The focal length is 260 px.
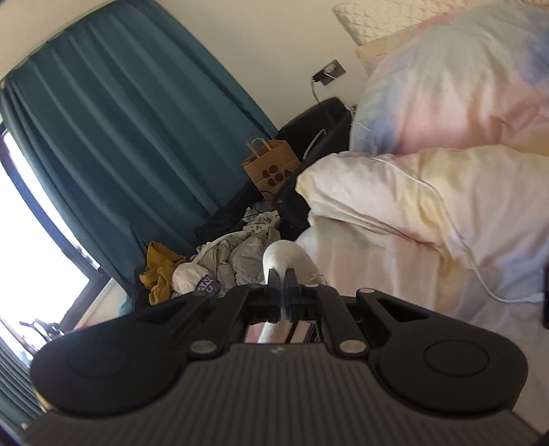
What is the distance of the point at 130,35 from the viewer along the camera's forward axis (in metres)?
1.30

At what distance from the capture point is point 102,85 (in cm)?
121.7

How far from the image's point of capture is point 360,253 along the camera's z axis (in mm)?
431

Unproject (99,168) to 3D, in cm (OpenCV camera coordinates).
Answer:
(-103.8, -26.0, 120.1)

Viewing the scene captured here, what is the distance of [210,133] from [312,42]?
87.8 centimetres

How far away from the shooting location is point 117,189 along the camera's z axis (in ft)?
4.12

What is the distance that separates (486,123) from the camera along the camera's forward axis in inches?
13.08

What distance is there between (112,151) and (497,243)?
66.15 inches

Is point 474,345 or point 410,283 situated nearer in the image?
point 474,345

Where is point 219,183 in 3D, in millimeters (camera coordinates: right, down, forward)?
(-381, -199, 1608)

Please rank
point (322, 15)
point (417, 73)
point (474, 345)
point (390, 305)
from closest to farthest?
point (474, 345), point (390, 305), point (417, 73), point (322, 15)

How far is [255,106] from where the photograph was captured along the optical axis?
1.79 meters

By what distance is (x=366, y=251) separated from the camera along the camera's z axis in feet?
1.41

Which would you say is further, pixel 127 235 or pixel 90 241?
pixel 127 235

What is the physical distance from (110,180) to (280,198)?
101.7cm

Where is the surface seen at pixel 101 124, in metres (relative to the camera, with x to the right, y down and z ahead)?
(-1.083, -0.547, 1.218)

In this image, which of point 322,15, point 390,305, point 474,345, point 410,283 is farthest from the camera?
point 322,15

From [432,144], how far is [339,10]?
84.7 centimetres

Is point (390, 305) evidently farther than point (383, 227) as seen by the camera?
No

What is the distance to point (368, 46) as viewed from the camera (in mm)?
832

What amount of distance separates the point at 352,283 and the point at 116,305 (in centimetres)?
145.5

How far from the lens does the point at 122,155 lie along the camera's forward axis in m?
1.29

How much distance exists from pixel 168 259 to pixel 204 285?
303mm
